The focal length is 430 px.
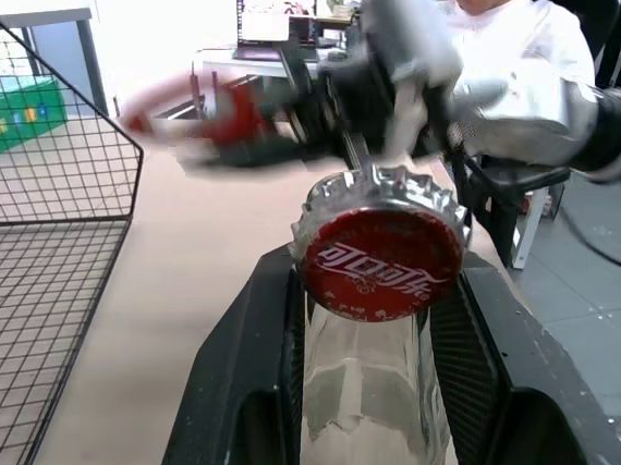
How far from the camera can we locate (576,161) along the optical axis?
307 mm

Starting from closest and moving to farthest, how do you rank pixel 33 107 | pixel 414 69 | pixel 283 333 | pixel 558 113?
pixel 283 333, pixel 414 69, pixel 558 113, pixel 33 107

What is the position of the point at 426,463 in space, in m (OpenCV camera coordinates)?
(0.028, 0.056, 0.104)

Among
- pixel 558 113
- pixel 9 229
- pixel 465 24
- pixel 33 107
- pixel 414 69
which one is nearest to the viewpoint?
pixel 414 69

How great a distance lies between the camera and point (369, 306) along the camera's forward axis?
0.245 feet

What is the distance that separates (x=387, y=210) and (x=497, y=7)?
3.457 feet

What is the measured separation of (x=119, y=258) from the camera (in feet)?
1.188

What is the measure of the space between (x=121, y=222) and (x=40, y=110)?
33.1 centimetres

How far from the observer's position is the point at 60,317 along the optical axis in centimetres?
30.0

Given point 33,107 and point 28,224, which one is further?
point 33,107

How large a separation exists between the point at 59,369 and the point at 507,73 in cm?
33.4

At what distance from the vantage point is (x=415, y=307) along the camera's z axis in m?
0.075

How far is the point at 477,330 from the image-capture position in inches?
2.65

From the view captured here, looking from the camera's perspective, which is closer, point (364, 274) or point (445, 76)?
point (364, 274)

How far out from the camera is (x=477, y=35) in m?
0.923

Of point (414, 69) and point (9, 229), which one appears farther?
point (9, 229)

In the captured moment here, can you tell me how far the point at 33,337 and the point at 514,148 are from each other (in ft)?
1.130

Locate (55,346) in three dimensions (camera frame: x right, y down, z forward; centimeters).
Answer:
(-16.0, 7.2, 27.6)

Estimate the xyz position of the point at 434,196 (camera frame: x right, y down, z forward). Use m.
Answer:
(0.020, -0.006, 0.070)

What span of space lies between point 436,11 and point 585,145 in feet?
0.660

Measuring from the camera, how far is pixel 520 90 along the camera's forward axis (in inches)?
10.77

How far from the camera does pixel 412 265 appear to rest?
0.070m
